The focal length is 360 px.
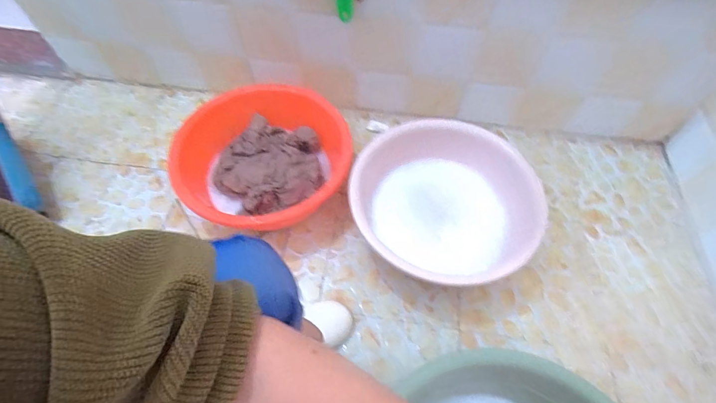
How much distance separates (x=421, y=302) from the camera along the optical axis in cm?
79.4

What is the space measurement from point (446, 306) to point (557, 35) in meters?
0.654

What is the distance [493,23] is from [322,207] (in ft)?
1.891

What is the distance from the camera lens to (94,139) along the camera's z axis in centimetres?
101.5

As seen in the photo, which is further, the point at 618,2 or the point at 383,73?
the point at 383,73

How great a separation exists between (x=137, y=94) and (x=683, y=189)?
5.108 feet

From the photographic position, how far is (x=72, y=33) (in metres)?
1.027

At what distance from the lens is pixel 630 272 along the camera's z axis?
81.9 cm

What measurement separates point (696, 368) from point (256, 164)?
3.436ft

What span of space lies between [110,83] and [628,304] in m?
1.533

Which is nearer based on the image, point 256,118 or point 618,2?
point 618,2

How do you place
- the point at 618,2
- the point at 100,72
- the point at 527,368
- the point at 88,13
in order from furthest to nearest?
the point at 100,72
the point at 88,13
the point at 618,2
the point at 527,368

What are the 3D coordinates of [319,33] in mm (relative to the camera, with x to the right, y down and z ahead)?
(-95, -415, 894)

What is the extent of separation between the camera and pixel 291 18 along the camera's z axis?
893 millimetres

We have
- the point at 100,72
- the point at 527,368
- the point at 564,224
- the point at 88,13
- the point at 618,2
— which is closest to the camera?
the point at 527,368

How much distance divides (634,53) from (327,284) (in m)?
0.855

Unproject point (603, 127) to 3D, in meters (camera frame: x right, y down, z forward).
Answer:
(0.680, -0.204, 1.005)

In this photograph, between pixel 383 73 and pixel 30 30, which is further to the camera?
pixel 30 30

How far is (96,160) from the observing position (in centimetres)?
99.3

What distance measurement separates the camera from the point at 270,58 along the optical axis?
3.289 feet

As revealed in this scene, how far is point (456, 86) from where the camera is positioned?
97.7 centimetres

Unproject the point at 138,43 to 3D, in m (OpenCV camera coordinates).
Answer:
(-0.616, -0.442, 1.016)

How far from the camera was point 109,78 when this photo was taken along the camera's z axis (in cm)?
114.4
